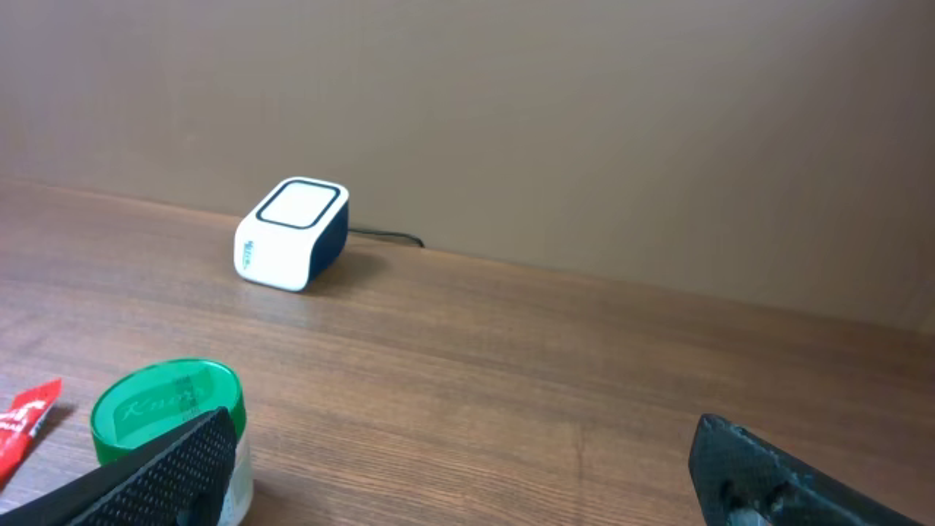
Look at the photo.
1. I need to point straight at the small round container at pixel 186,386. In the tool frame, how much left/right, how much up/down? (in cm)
You'd move 14.1 centimetres left and 8.6 centimetres down.
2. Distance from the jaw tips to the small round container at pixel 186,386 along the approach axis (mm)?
118 millimetres in the pointing direction.
